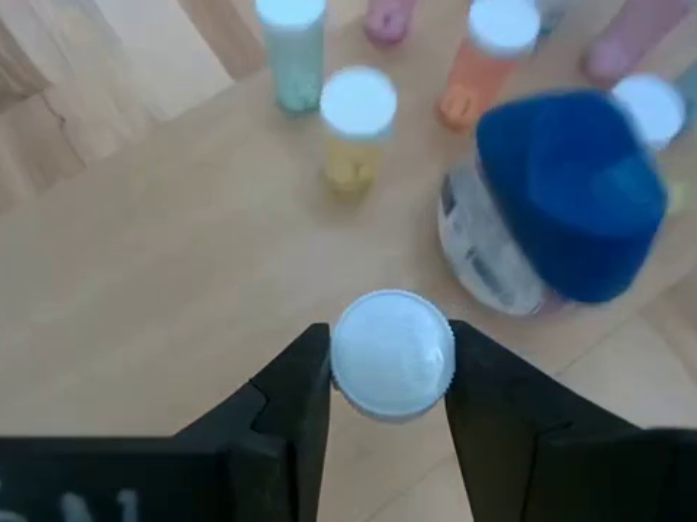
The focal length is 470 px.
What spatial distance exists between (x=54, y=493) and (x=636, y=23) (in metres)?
0.255

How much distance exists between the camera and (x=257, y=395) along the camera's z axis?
0.231 ft

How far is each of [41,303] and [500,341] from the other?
0.199 meters

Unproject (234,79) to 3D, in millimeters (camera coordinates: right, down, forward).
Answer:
(-68, -109, 281)

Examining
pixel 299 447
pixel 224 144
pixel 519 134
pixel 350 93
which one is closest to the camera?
pixel 299 447

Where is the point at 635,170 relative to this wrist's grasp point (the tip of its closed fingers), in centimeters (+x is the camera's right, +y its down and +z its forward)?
(6.8, -4.3, 1.8)

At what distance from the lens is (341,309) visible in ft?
0.677

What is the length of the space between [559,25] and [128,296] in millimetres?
252

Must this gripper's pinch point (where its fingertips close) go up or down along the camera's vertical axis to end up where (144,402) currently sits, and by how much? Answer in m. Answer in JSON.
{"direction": "down", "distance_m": 0.039}

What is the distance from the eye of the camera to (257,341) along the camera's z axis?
0.201 meters

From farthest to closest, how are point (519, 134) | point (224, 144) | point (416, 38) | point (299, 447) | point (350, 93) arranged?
1. point (416, 38)
2. point (224, 144)
3. point (350, 93)
4. point (519, 134)
5. point (299, 447)

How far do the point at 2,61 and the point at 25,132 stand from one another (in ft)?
0.170

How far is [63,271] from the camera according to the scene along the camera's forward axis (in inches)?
8.02

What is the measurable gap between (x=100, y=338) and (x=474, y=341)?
0.547 ft

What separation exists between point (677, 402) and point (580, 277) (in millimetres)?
167

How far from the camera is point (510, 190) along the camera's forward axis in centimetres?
13.6

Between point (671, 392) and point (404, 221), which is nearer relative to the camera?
point (404, 221)

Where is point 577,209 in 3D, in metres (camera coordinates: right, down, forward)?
(0.060, -0.014, 0.126)

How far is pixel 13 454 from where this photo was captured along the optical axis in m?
0.035

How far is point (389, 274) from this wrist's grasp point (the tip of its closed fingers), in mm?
103

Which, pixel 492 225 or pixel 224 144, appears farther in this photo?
pixel 224 144

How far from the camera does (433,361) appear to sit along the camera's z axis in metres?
0.096

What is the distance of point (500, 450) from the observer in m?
0.074

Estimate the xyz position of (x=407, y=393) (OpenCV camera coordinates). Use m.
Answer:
(0.012, 0.026, 0.094)

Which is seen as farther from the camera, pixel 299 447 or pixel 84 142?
pixel 84 142

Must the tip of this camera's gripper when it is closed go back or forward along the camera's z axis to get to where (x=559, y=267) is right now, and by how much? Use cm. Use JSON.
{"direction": "forward", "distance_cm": 2.8}

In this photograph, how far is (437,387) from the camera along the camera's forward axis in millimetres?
95
